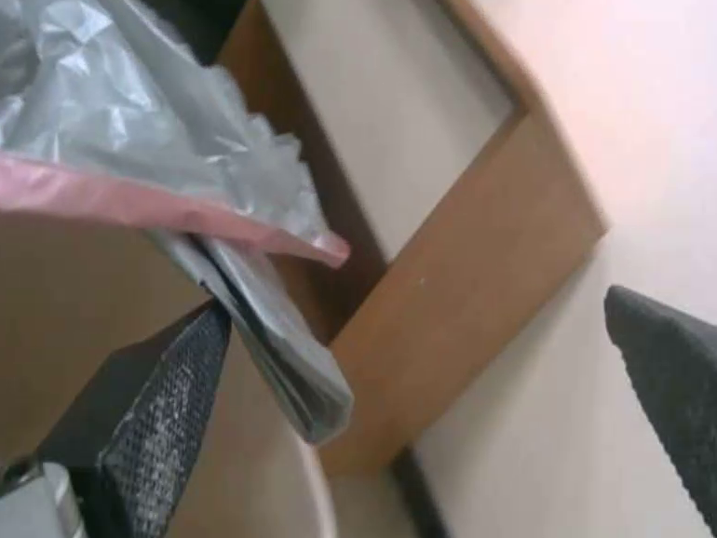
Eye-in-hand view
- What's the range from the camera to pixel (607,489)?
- It's roughly 22.3 inches from the lens.
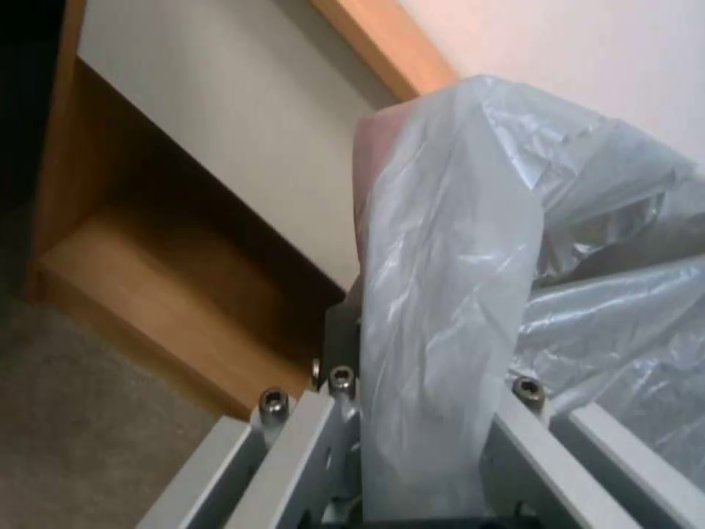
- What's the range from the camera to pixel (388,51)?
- It's roughly 11.0 inches from the lens.
